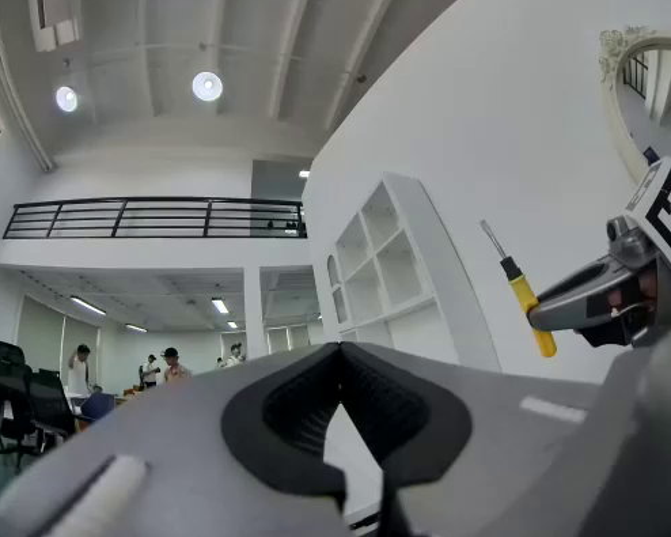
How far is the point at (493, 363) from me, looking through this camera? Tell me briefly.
In this image, the depth of the point at (493, 363) is roughly 0.69m.
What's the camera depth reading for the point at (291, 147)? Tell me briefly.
The distance from the camera to the point at (291, 147) is 4.10m.
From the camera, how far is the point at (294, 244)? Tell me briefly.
In this image, the depth of the point at (294, 244) is roughly 3.05m.
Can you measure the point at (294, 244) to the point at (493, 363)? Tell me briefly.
The distance separating the point at (294, 244) and the point at (493, 363) is roughly 2.79m.
